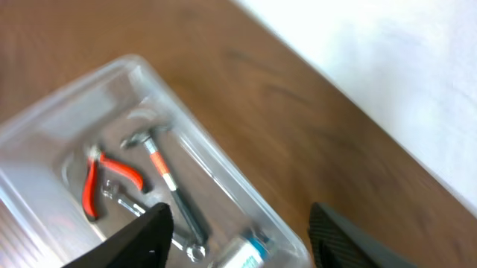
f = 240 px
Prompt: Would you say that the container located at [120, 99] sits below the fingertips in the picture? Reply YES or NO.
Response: NO

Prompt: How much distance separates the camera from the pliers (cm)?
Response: 34.7

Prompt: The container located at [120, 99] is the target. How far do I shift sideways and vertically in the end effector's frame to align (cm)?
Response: left 18.4 and down 3.8

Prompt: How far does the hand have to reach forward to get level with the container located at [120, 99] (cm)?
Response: 29.3

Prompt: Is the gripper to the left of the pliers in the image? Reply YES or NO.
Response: NO

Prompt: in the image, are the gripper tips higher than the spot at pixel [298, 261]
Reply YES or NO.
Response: YES

